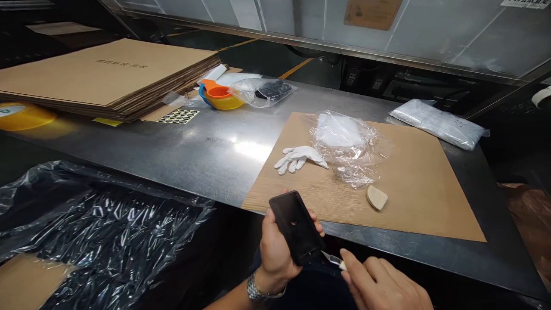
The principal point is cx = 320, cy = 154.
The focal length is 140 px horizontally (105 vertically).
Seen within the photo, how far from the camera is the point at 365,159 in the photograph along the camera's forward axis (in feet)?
1.308

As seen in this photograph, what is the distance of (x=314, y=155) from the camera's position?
1.215ft

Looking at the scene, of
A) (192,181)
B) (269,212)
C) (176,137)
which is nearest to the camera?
(269,212)

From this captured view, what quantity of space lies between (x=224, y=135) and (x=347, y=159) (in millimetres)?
390

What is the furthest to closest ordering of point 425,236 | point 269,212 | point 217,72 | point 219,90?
point 217,72
point 219,90
point 425,236
point 269,212

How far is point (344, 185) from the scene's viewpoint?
0.351 metres

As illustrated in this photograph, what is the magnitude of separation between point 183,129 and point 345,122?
0.516 metres

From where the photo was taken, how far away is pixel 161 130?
0.419 metres

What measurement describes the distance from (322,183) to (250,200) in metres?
0.176

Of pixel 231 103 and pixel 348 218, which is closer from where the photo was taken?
pixel 348 218

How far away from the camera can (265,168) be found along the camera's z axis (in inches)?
14.37

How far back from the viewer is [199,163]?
364 mm

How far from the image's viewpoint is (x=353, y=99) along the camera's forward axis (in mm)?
602

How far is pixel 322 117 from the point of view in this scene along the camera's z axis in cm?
47.6

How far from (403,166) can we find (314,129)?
0.302 meters

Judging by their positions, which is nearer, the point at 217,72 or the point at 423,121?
the point at 423,121

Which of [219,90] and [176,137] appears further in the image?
[219,90]

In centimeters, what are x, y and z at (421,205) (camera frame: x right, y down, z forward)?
(25.0, 16.7, 33.7)

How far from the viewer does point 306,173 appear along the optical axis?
0.363 metres

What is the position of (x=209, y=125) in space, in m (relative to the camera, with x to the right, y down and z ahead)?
(-0.361, -0.126, 0.444)

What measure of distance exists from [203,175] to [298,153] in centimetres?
24.8

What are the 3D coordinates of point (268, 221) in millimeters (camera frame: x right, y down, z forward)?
(-72, 124, 191)

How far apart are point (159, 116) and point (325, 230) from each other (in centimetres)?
67.9
